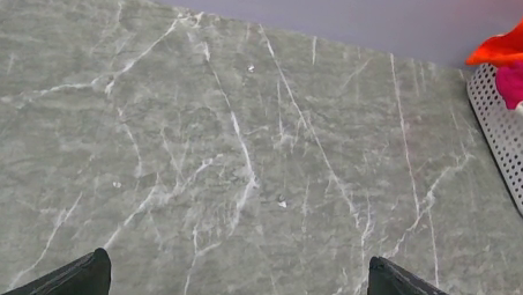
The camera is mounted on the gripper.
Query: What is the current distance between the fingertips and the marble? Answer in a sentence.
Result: The marble is 36.3 cm away.
